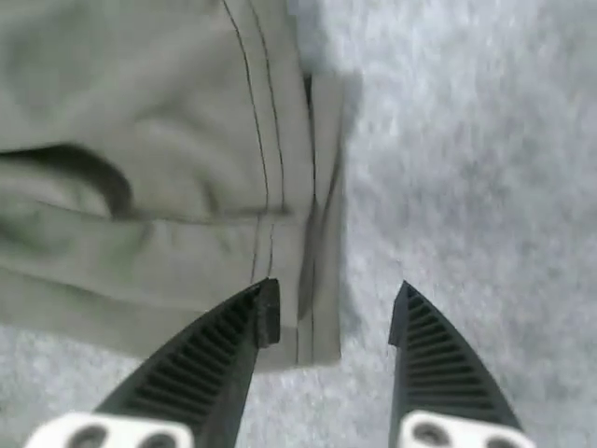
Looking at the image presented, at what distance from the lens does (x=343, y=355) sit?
189mm

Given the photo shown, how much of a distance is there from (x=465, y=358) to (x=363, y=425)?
0.12 metres

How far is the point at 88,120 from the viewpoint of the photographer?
0.16 m

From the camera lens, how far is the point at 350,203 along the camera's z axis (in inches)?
6.75

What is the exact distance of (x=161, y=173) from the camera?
166mm

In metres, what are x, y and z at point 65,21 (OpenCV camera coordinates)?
(-0.086, -0.072, 0.150)

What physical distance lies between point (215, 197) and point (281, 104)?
4.5cm

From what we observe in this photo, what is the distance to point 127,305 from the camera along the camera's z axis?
0.18 metres

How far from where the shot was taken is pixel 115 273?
0.17 metres

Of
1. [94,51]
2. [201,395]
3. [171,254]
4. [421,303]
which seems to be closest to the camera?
[201,395]

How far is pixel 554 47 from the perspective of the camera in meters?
0.16

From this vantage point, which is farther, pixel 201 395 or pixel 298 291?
pixel 298 291

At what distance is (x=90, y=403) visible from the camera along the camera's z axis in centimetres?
19.4

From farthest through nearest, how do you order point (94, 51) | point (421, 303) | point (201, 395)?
point (94, 51) > point (421, 303) > point (201, 395)

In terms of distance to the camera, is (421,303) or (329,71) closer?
(421,303)

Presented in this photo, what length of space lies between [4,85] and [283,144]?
10.3 cm

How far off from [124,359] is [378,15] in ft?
0.58

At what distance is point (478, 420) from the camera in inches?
3.04

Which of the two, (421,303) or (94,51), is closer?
(421,303)

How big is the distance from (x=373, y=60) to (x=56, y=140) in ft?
0.40

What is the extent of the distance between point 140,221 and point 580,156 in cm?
17.8

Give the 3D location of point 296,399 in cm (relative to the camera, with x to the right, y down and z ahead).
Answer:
(-0.5, 8.1, 19.5)

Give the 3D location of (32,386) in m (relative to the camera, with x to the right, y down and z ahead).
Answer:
(-0.125, 0.074, 0.191)
